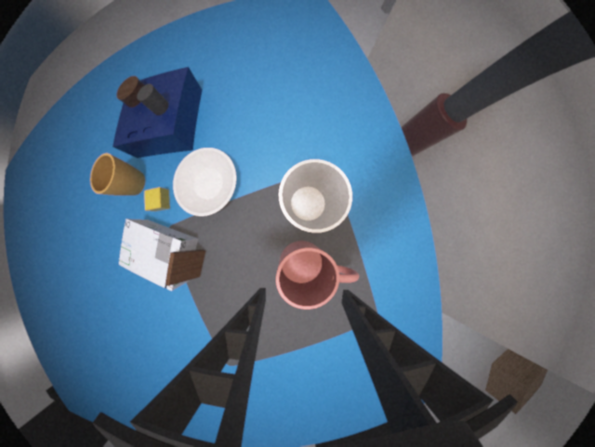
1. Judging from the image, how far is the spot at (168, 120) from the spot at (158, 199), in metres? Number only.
0.12
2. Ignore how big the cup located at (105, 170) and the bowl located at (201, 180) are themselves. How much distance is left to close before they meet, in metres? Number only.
0.08
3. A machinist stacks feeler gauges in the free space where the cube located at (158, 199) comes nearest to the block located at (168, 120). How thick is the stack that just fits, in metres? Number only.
0.07
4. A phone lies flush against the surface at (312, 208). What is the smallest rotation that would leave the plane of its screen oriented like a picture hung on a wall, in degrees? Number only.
90
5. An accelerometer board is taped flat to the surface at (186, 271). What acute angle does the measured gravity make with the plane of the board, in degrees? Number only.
11
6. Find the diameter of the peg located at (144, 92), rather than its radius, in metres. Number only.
0.03
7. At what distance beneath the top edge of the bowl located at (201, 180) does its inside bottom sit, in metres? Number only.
0.02
